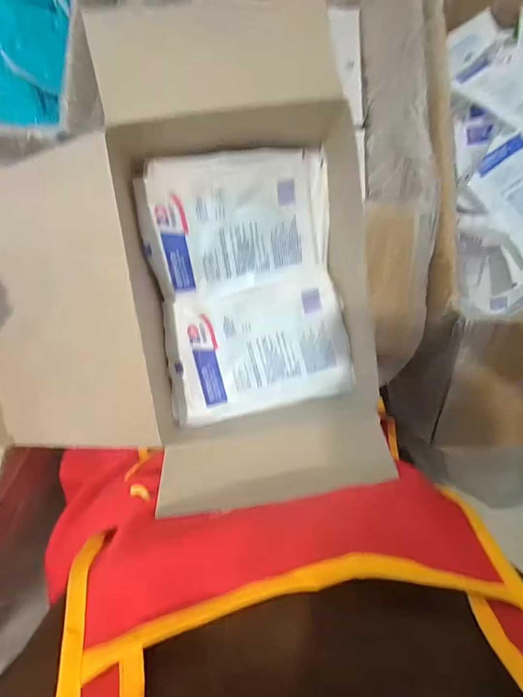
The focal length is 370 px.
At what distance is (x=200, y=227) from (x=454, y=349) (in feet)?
1.20

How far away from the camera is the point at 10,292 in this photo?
35.9cm

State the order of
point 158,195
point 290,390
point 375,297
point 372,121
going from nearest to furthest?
point 158,195 < point 290,390 < point 375,297 < point 372,121

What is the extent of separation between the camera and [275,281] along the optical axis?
0.38 meters

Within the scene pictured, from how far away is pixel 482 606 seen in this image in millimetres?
168

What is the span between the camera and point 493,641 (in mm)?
156

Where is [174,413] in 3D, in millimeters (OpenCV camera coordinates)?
(-89, 67, 385)

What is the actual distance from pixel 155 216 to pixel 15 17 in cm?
54.4

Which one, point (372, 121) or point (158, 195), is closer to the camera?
point (158, 195)

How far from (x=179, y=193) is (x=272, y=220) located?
0.10 meters

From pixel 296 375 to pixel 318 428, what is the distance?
76 mm

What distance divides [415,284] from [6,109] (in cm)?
70.9

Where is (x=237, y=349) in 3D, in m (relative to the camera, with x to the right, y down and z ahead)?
(-0.025, 0.001, 0.390)

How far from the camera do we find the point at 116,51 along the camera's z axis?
0.27 m

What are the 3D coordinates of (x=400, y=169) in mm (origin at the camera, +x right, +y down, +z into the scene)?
(214, -275, 575)

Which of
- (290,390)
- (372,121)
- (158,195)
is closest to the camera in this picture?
(158,195)

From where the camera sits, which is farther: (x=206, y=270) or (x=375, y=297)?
(x=375, y=297)

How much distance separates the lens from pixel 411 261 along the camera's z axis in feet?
1.57

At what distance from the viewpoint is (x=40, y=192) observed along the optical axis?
342 millimetres

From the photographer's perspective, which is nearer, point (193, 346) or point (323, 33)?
point (323, 33)

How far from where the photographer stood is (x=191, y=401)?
38.5 cm

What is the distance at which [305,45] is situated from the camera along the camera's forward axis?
290 millimetres

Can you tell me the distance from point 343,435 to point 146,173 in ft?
0.99
